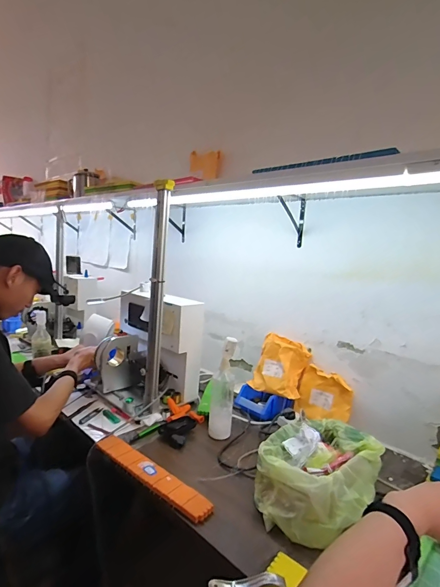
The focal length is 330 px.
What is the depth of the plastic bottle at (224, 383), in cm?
92.9
